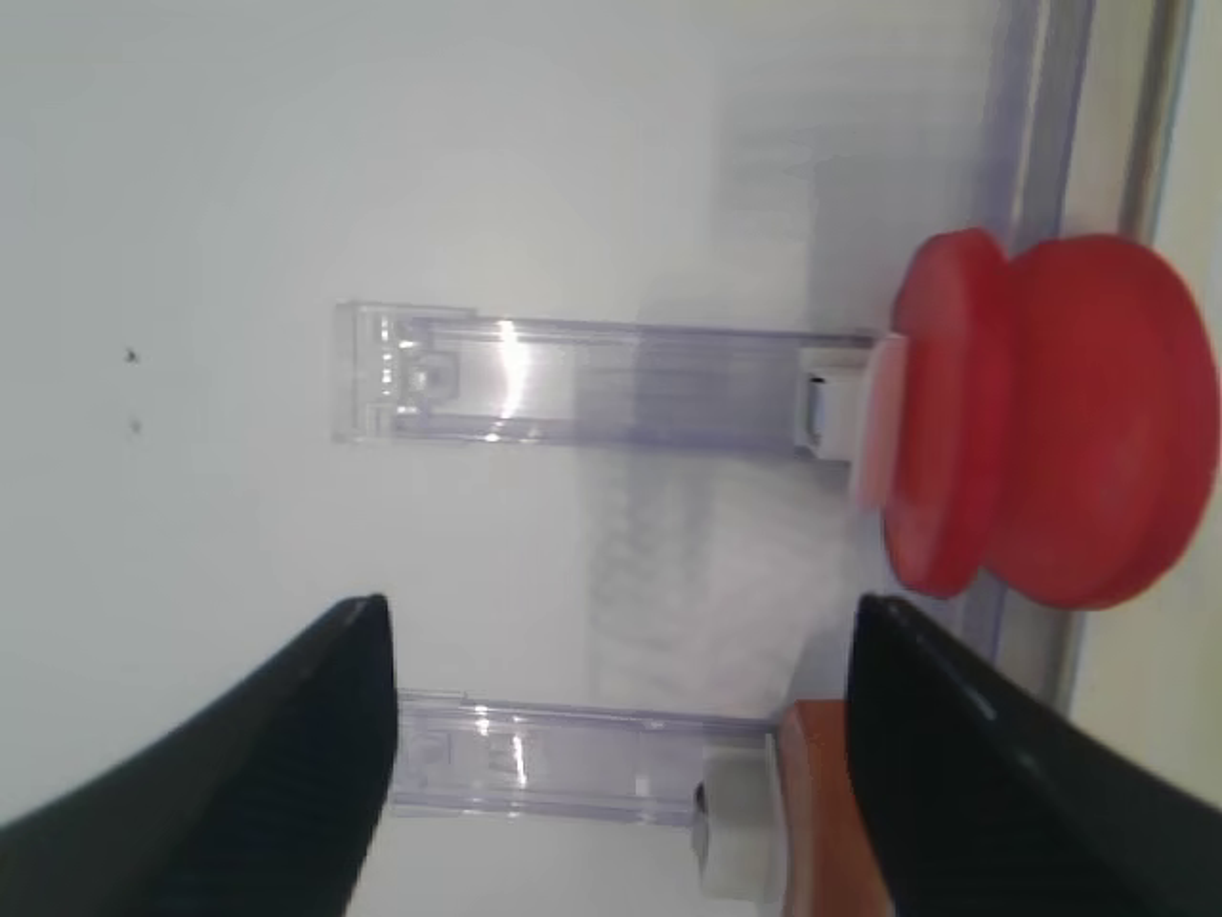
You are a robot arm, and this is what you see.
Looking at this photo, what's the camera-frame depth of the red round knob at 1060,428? 0.179m
